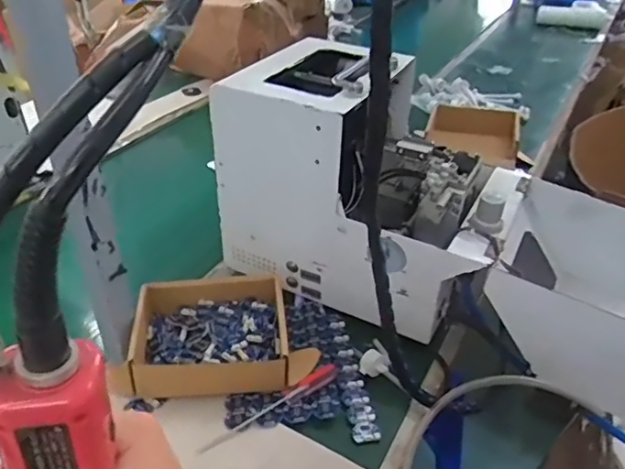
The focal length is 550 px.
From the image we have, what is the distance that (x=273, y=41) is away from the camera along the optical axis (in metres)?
1.28

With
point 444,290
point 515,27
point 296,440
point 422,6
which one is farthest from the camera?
point 422,6

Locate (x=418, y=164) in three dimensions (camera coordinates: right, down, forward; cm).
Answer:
(12.2, -8.1, 63.8)

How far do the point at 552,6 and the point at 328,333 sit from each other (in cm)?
201.7

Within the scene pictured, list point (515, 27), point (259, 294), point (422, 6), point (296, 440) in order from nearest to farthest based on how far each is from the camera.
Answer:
1. point (296, 440)
2. point (259, 294)
3. point (515, 27)
4. point (422, 6)

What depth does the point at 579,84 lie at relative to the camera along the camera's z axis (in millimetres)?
1583

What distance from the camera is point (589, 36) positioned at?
252.6 cm

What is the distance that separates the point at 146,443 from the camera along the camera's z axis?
0.853 ft

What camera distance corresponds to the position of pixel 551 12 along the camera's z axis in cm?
215.6

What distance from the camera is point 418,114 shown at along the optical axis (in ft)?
4.19

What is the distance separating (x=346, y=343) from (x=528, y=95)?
1094 mm

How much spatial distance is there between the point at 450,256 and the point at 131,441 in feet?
1.33

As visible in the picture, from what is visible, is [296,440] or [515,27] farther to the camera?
[515,27]

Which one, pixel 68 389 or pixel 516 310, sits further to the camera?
pixel 516 310

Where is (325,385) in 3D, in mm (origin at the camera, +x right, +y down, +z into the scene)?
(15, 165, 607)

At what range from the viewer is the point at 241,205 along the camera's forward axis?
2.270 ft

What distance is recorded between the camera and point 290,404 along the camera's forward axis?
0.59 metres

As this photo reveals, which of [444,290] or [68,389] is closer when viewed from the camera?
[68,389]

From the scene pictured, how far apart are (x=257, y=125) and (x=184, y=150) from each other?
2.836 feet

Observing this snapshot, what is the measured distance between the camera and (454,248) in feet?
1.94

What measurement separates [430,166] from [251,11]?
76.6 centimetres

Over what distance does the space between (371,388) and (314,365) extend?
6.8cm

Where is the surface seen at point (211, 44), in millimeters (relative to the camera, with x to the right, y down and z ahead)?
(-230, -432, 1262)
